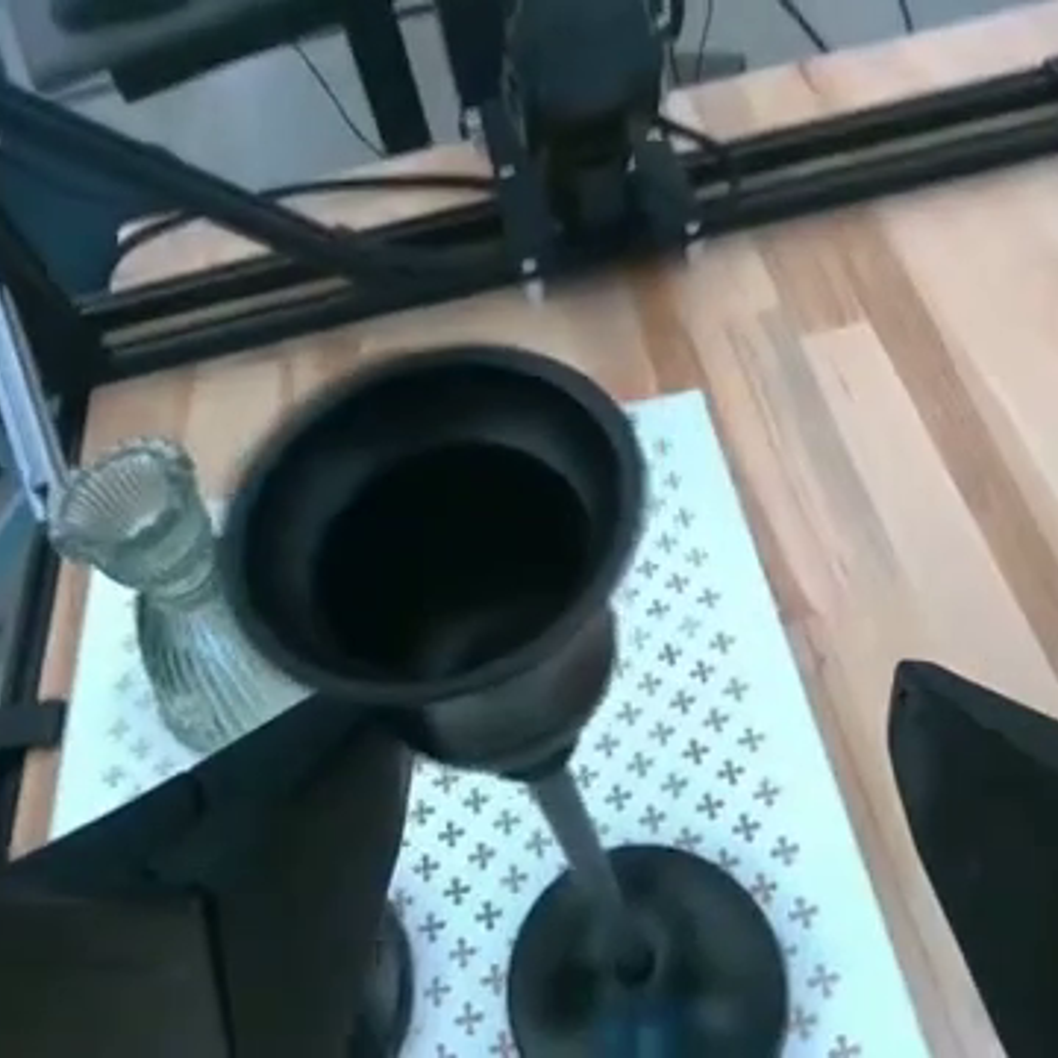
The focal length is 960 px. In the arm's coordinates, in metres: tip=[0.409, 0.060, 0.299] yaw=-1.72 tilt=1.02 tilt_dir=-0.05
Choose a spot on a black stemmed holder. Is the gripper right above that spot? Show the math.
Black stemmed holder: pixel (653, 953)
Spot straight below the gripper: (710, 979)
Offset right in the picture ≈ -0.012 m
Offset up in the picture ≈ 0.004 m
Picture right, in the arm's axes = (cos(yaw), sin(yaw)) = (cos(-1.72), sin(-1.72)) = (-0.149, -0.989)
Picture up, in the arm's axes = (-sin(yaw), cos(yaw)) = (0.989, -0.149)
Move = offset right × picture right + offset up × picture up = -0.012 × (-0.149, -0.989) + 0.004 × (0.989, -0.149) = (0.006, 0.011) m
New position = tip + move = (0.409, 0.060) + (0.006, 0.011) = (0.415, 0.071) m
Distance to move = √(0.006² + 0.011²) = 0.013 m
Lined up (within 0.02 m)? 0.013 < 0.02, so yes
